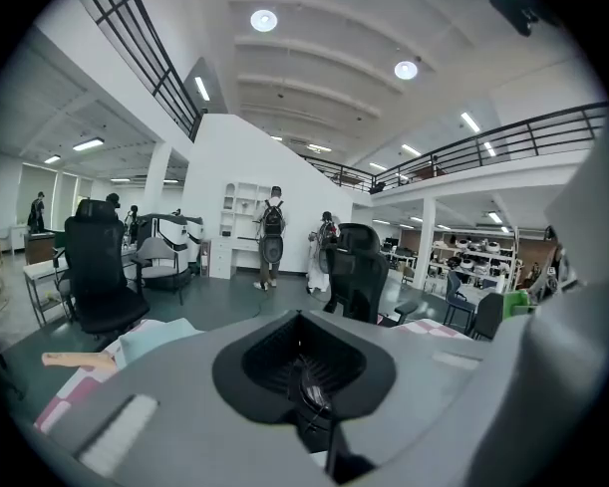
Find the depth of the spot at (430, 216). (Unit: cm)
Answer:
Close to 303.9 centimeters.
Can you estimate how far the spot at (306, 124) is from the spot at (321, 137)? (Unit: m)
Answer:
Roughly 1.098 meters in a straight line.
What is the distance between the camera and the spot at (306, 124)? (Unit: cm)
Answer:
The depth is 570.4 centimeters.
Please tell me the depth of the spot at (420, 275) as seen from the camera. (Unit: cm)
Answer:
It's roughly 319.6 centimeters from the lens.
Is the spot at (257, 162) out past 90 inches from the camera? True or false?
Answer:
True.
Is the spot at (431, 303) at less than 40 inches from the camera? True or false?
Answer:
False.
